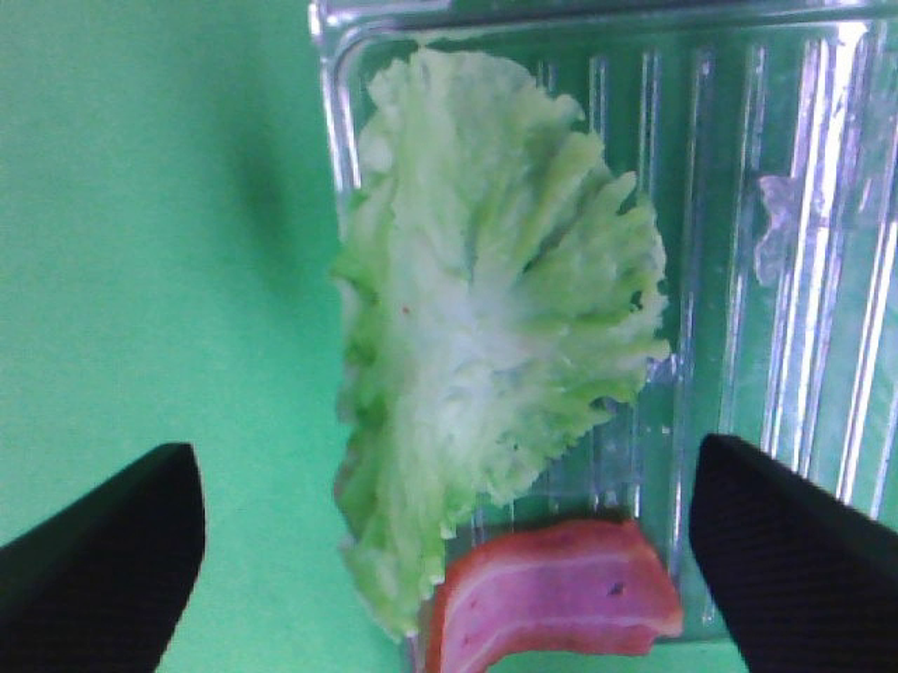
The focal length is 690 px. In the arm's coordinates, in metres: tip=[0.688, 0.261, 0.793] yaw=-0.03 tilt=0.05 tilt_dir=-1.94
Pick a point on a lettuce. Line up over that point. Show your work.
Lettuce: at (497, 269)
Where the gripper would land: (446, 372)
Offset right in the picture ≈ 0.011 m
Offset up in the picture ≈ 0.020 m
Picture right, in the arm's axes = (cos(yaw), sin(yaw)) = (cos(-0.03), sin(-0.03)) = (1.000, -0.030)
Picture up, in the arm's axes = (-sin(yaw), cos(yaw)) = (0.030, 1.000)
Move = offset right × picture right + offset up × picture up = 0.011 × (1.000, -0.030) + 0.020 × (0.030, 1.000) = (0.012, 0.020) m
Goal = tip + move = (0.688, 0.261) + (0.012, 0.020) = (0.700, 0.281) m
Distance to move = √(0.012² + 0.020²) = 0.023 m
Lined up before the move (within 0.02 m)? 0.023 ≥ 0.02, so no
